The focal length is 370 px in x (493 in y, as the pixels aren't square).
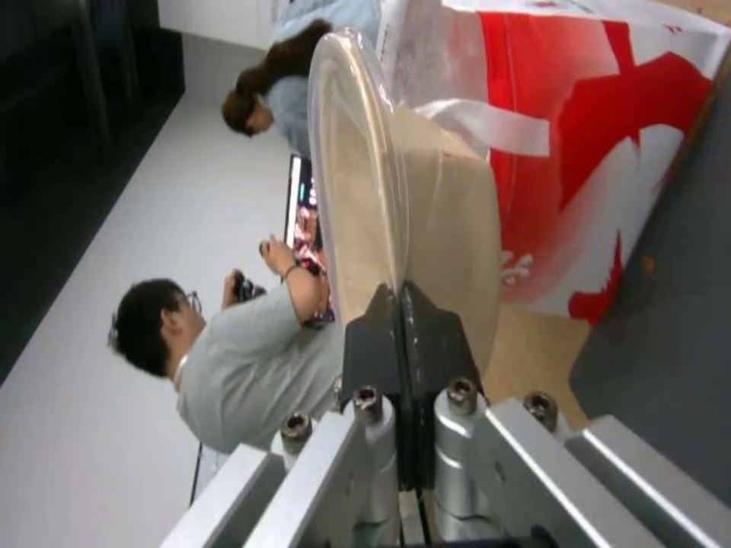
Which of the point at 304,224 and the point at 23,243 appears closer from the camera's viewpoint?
the point at 304,224

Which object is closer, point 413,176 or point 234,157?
point 413,176

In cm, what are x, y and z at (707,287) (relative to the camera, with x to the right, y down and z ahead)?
(36.4, 0.6, 39.2)

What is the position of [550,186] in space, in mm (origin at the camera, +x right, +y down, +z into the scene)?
(178, -67, 358)

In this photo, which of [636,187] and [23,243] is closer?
[636,187]

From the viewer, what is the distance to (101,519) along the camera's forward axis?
251.1 cm

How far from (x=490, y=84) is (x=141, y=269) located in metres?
4.09

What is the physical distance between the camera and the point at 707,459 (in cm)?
38.5

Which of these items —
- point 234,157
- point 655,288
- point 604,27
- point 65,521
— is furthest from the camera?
point 234,157

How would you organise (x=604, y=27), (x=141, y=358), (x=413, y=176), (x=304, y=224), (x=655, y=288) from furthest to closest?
1. (x=304, y=224)
2. (x=141, y=358)
3. (x=655, y=288)
4. (x=604, y=27)
5. (x=413, y=176)

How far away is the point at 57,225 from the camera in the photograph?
3630 mm

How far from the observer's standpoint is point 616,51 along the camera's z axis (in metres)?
0.33

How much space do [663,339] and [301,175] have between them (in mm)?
1294

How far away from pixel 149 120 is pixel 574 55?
5.73 m

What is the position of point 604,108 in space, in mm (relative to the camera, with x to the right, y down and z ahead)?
(218, -117, 336)

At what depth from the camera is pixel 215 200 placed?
446.2 cm

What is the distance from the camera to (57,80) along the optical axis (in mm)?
3888

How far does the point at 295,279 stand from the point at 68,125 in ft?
15.30

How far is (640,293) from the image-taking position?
0.46m

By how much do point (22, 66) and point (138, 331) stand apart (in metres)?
3.88

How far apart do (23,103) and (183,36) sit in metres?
2.15

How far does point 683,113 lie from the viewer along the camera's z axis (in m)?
0.34

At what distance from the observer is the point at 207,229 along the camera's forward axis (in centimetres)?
420.4
